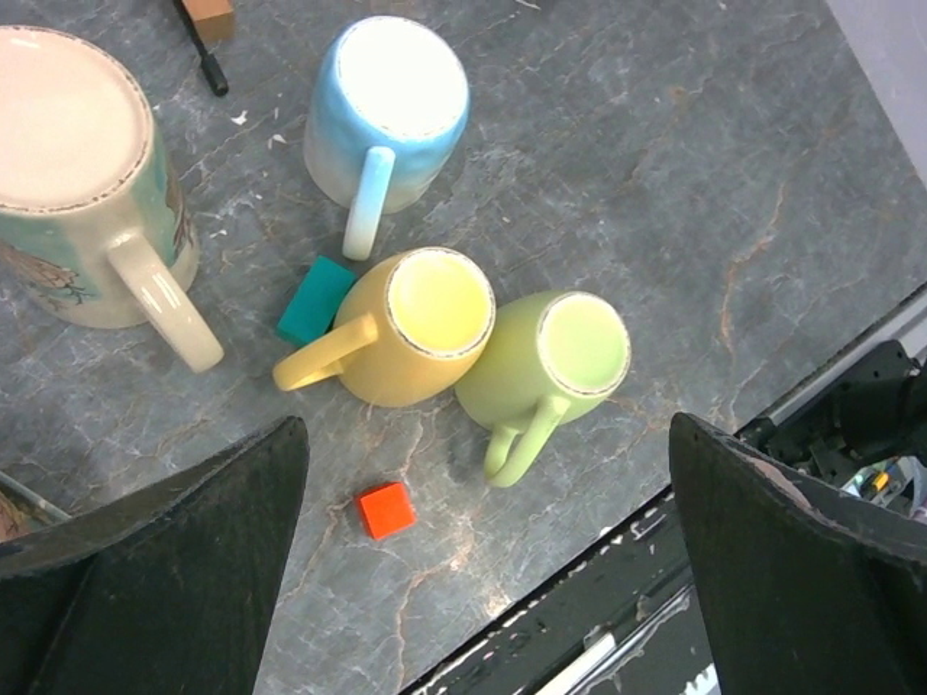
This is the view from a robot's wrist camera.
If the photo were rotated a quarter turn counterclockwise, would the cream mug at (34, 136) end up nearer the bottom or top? Bottom.
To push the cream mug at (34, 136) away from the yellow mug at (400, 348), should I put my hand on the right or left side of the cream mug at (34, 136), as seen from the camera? Right.
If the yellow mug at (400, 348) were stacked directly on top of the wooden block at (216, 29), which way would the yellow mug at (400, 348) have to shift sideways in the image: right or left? Left.
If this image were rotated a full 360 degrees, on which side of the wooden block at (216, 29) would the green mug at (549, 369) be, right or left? Right.
